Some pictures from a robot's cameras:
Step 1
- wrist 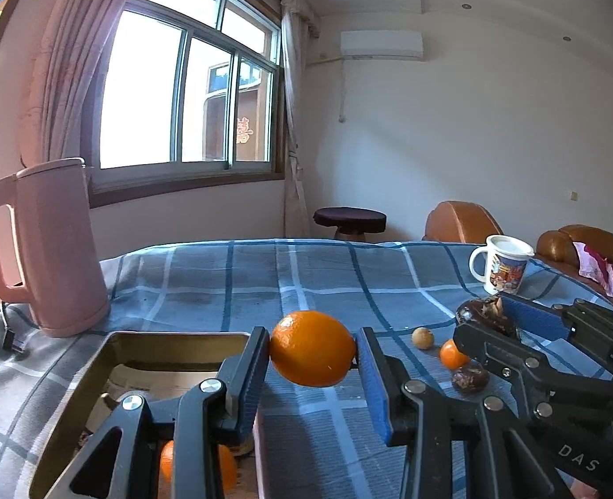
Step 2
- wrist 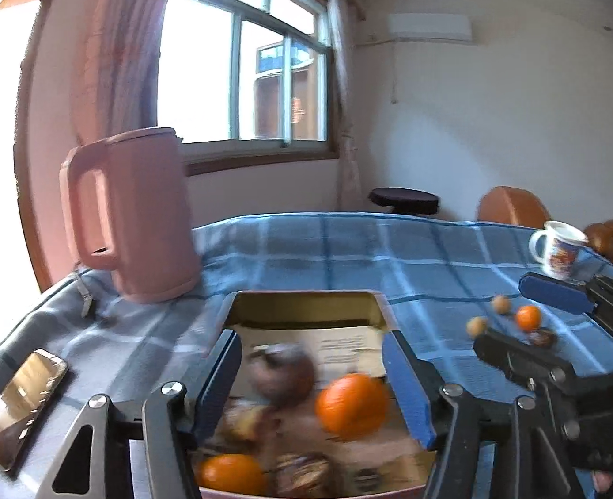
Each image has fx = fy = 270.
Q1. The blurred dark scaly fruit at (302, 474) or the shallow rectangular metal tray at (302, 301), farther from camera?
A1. the shallow rectangular metal tray

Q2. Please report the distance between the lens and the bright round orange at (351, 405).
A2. 14.6 cm

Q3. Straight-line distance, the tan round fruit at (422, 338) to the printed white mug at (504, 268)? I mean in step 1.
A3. 25.1 cm

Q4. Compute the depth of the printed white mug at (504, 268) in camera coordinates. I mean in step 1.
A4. 38.5 cm

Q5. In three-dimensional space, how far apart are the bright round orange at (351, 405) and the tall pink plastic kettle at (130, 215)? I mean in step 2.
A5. 31.8 cm

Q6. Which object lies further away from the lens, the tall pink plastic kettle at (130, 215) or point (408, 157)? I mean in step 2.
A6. point (408, 157)

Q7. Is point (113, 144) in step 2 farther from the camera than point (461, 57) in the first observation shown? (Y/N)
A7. N

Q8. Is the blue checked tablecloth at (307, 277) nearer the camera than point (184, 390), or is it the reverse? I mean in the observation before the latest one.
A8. point (184, 390)

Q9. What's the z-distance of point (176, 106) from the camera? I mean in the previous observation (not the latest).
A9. 125.0 cm

